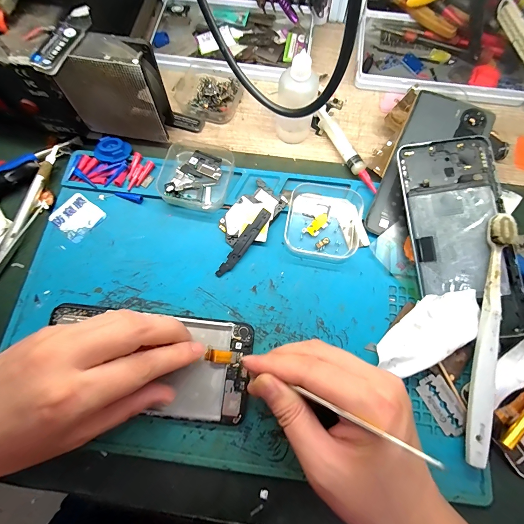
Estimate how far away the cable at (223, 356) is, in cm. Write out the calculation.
Edge pixels: (204, 355), (237, 359)
Physical size ≈ 2.6 cm
Apparent size = √((237 - 204)² + (359 - 355)²) = 33 px
Focal length ≈ 300 px
Depth = focal length × physical size / apparent size = 300 × 2.6 / 33 = 23.6 cm
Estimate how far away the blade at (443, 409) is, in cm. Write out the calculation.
Edge pixels: (424, 376), (461, 435)
Physical size ≈ 5.2 cm
Apparent size = √((461 - 424)² + (435 - 376)²) = 70 px
Depth = focal length × physical size / apparent size = 300 × 5.2 / 70 = 22.3 cm
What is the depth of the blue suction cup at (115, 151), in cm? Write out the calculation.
Edge pixels: (93, 150), (132, 150)
Physical size ≈ 3.7 cm
Apparent size = 132 - 93 = 39 px
Depth = focal length × physical size / apparent size = 300 × 3.7 / 39 = 28.5 cm
